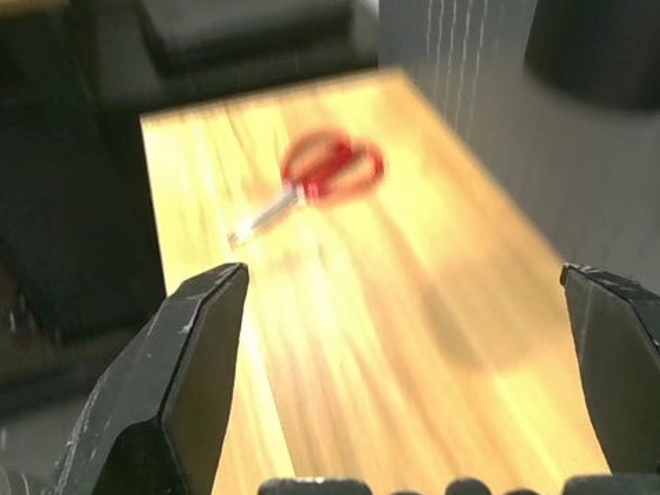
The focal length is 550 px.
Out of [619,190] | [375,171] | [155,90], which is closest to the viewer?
[619,190]

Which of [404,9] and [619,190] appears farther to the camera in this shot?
[404,9]

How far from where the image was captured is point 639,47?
0.178m

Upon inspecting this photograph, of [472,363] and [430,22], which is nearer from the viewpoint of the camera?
[472,363]

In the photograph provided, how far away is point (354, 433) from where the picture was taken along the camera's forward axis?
327 mm

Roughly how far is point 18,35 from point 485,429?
57.2 centimetres

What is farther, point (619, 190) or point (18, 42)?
point (18, 42)

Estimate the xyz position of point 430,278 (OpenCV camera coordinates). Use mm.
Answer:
(77, 23, 413)

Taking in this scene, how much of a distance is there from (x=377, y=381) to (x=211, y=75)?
0.671m

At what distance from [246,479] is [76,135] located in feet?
1.638

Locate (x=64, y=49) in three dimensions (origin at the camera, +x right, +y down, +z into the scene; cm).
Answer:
(-27.9, -21.0, 59.5)

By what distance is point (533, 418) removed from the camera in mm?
328

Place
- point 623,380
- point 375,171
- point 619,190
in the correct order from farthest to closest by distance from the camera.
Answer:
point 375,171 > point 619,190 > point 623,380

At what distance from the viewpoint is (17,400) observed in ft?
3.136

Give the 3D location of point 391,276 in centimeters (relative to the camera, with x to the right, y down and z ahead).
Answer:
(4.7, 2.2, 41.6)

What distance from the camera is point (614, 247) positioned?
35.0 centimetres

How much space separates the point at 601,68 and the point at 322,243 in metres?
0.283

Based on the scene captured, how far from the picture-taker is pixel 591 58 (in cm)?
18.6

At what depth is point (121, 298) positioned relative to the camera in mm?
1064

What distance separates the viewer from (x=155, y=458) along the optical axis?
0.081m

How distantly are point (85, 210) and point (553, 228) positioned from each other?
745 mm

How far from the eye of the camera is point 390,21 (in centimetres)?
61.5

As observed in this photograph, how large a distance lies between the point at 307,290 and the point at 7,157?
1.994 feet
